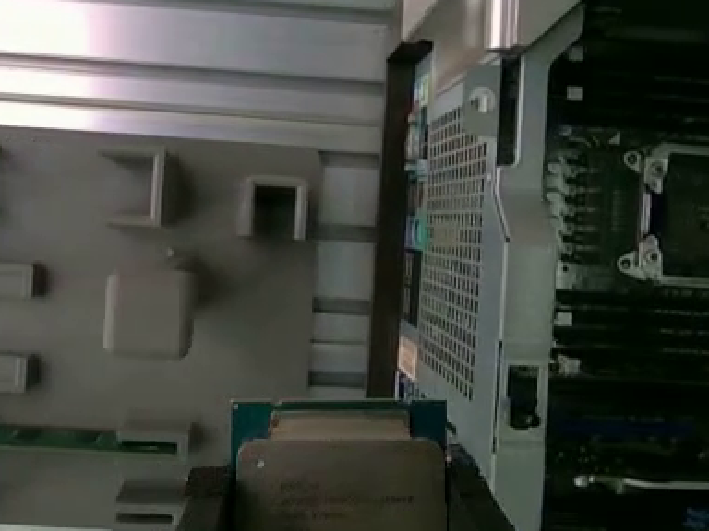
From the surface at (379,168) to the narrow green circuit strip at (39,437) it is 22.5cm.
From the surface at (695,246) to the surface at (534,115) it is 19.9cm.
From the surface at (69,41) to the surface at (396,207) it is 19.5cm.
